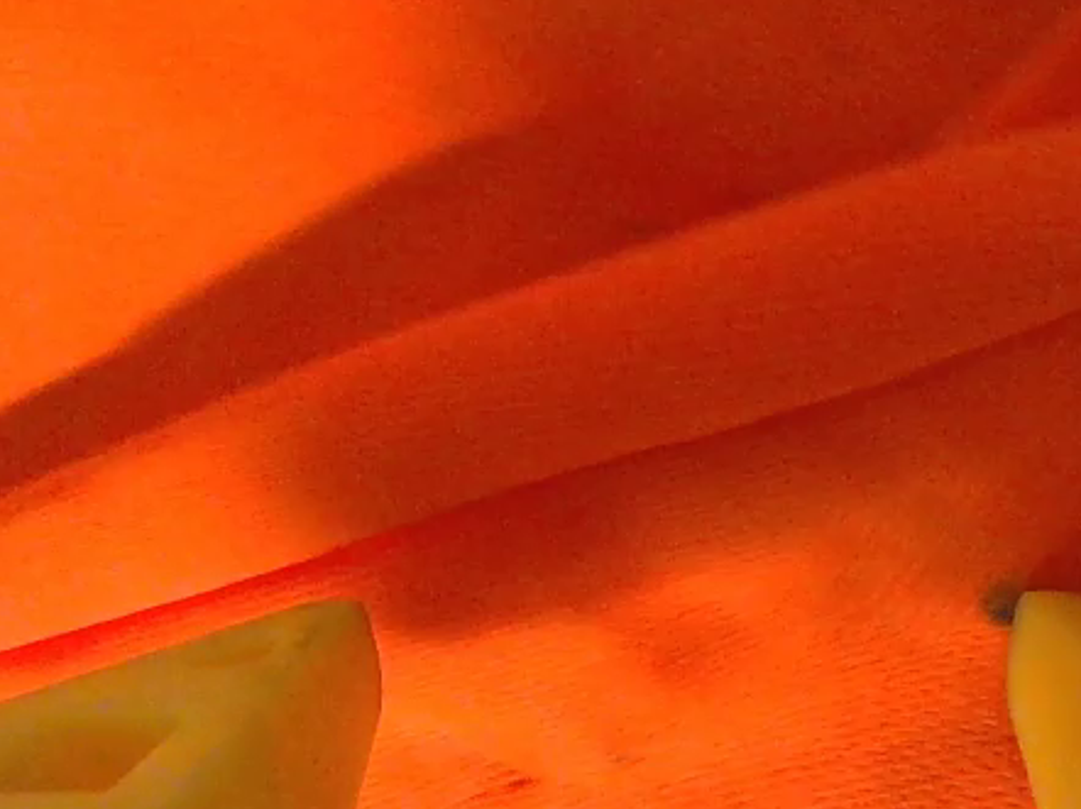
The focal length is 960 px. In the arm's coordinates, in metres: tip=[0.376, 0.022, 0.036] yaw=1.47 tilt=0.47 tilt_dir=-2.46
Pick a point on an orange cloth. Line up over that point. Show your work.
Orange cloth: pixel (656, 191)
Spot straight below the gripper: (712, 615)
Gap right in the image ≈ -0.009 m
Gap up in the image ≈ 0.044 m
Image right, in the arm's axes = (cos(yaw), sin(yaw)) = (cos(1.47), sin(1.47)) = (0.101, 0.995)
Image up, in the arm's axes = (-sin(yaw), cos(yaw)) = (-0.995, 0.101)
Move = gap right × image right + gap up × image up = -0.009 × (0.101, 0.995) + 0.044 × (-0.995, 0.101) = (-0.045, -0.005) m
Goal = tip + move = (0.376, 0.022) + (-0.045, -0.005) = (0.331, 0.017) m
Distance to move = √((-0.045)² + (-0.005)²) = 0.045 m
Lined up already (within 0.02 m)? 0.045 ≥ 0.02, so no
